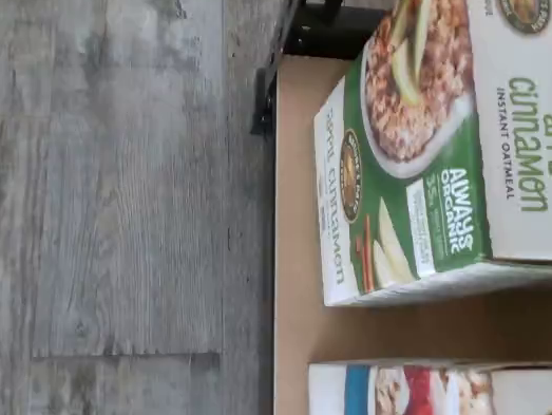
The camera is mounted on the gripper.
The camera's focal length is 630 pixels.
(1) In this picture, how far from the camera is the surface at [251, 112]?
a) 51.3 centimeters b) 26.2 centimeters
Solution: a
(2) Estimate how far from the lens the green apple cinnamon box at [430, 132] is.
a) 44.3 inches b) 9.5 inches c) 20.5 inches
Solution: b
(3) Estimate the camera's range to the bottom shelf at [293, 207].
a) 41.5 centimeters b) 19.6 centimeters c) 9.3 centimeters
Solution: a
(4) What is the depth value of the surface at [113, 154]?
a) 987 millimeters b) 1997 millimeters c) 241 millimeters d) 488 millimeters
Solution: d
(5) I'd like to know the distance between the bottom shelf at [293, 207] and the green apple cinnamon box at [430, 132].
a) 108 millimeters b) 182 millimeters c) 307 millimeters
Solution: b
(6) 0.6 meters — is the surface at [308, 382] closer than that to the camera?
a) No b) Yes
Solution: b
